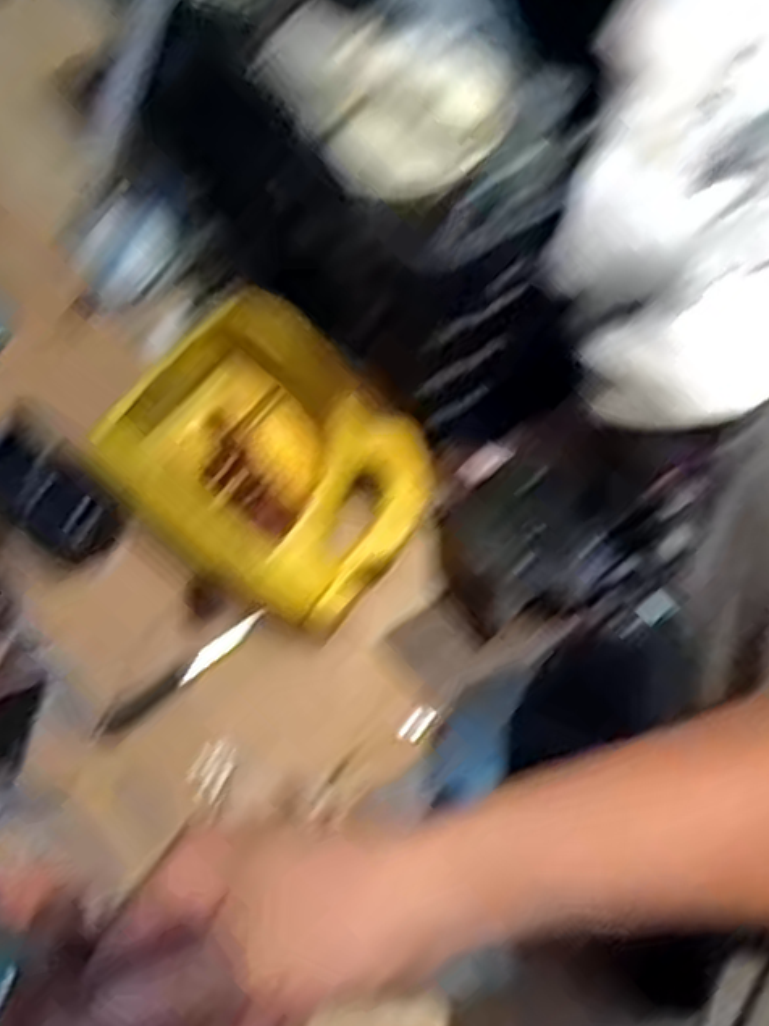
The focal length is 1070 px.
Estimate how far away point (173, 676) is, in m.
0.81
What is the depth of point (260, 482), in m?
0.77
